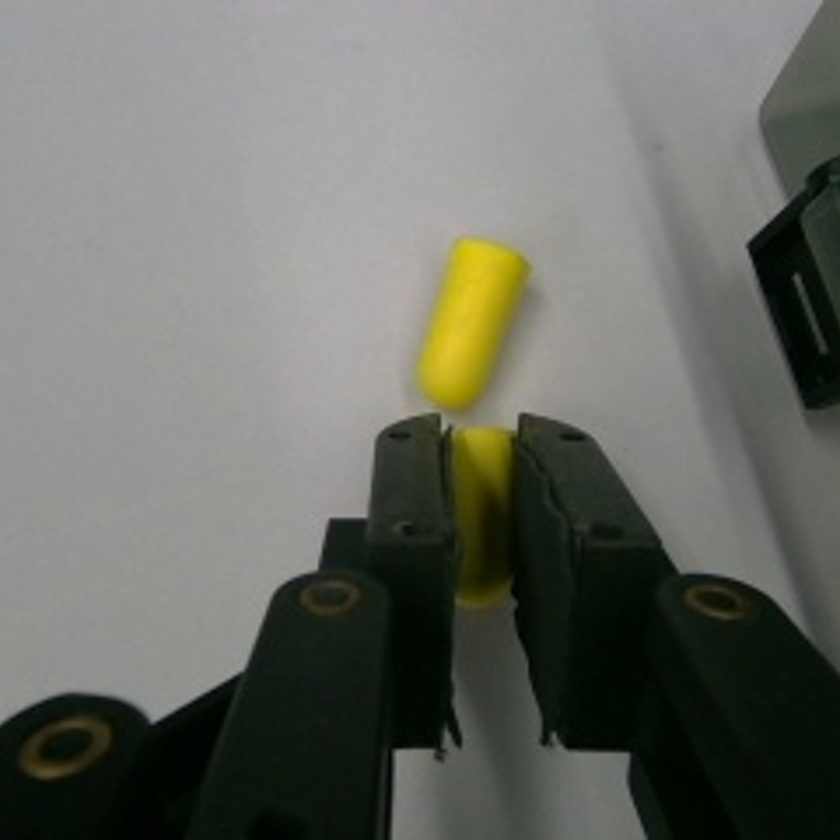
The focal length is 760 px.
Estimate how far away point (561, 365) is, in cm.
11.9
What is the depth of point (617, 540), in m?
0.069
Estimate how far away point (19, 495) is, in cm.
12.0
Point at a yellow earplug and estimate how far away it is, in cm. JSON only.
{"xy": [484, 526], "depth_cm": 9.1}
